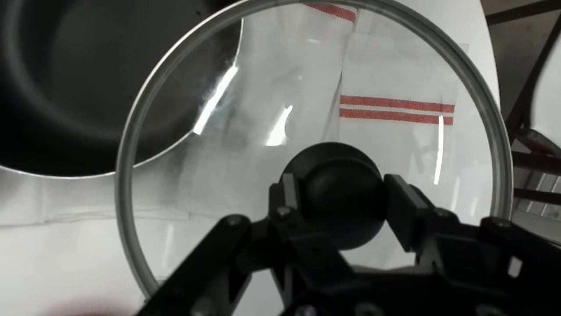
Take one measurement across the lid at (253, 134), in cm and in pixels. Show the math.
True span ≈ 24.5 cm
Edges: (117, 164), (486, 85)
Span in pixels = √((486 − 117)² + (164 − 85)²) = 377 px
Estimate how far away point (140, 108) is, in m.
0.200
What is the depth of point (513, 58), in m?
1.279
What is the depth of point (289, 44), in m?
0.349
